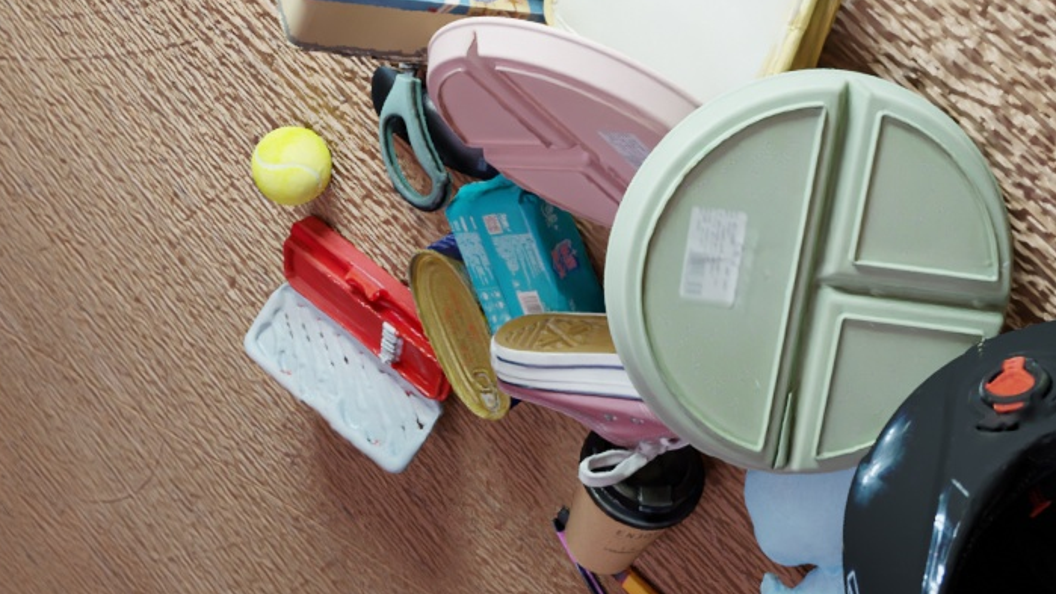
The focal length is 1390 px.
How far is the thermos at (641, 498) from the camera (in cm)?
103.1
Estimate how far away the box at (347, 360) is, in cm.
120.1
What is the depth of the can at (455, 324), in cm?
108.4
